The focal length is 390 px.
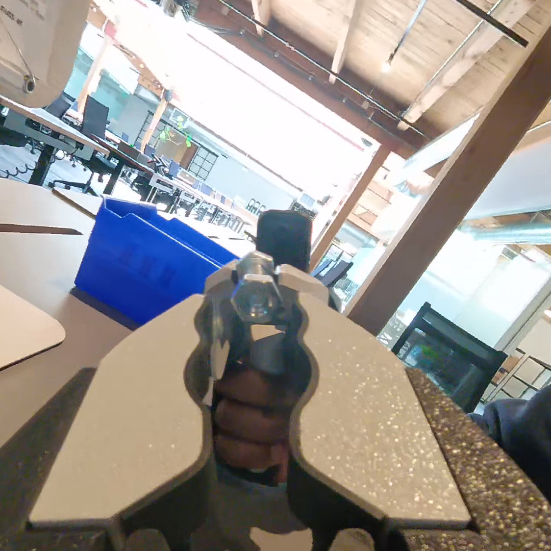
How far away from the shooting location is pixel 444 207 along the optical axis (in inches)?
74.51

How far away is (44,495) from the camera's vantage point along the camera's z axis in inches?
2.28

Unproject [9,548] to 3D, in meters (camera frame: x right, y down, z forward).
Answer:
(-0.039, 0.040, 0.050)

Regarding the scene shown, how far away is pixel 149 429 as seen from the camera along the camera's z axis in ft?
0.235

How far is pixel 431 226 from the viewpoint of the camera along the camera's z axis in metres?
1.899

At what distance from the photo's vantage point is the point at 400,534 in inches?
2.22

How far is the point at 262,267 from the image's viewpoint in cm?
17.4

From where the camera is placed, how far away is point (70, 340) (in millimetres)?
318

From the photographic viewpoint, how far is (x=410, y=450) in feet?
0.230

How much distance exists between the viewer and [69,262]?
485mm
